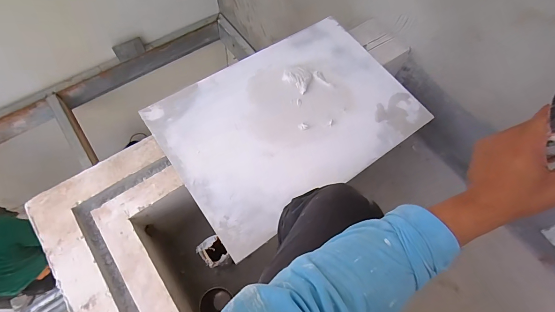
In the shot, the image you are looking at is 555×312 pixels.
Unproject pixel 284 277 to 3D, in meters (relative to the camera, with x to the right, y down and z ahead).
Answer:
(0.007, 0.119, 0.294)

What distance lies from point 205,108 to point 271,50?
235mm

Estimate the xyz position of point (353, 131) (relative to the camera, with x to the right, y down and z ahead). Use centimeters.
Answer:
(18.1, -5.9, 71.7)

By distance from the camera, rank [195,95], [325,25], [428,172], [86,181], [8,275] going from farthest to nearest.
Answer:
[8,275] > [428,172] > [325,25] > [195,95] > [86,181]

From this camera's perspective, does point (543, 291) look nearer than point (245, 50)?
Yes

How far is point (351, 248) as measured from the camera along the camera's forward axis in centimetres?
31.3

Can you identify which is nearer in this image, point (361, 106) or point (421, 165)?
point (361, 106)

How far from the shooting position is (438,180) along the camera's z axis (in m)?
0.983

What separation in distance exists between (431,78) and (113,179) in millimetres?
865

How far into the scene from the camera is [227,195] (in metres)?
0.631

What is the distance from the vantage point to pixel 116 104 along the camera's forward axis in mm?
1808

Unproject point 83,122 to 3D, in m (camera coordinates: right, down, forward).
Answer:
(-1.044, -0.178, 1.618)

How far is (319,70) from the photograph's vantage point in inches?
30.71

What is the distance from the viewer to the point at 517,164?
0.299m

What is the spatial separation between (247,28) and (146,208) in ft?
4.253

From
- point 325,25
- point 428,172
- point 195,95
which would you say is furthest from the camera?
point 428,172

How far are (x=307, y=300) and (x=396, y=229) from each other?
12.4 centimetres

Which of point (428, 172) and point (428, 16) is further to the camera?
point (428, 172)

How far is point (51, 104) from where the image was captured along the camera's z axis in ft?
5.031

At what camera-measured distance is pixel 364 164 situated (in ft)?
2.277

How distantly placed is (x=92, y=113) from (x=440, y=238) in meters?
1.827

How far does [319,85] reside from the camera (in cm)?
75.7

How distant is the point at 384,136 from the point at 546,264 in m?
0.662
